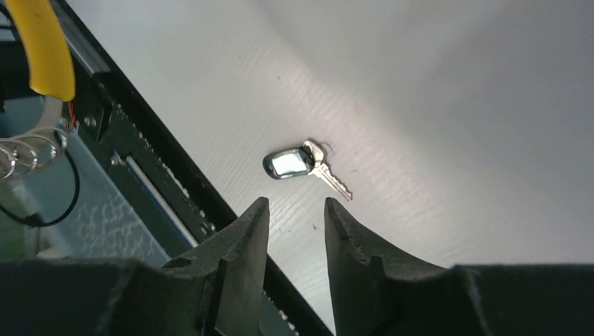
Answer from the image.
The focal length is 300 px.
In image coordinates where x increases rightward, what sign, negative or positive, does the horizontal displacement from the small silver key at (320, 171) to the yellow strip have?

negative

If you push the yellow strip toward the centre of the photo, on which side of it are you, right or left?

left

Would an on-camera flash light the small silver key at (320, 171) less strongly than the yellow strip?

yes

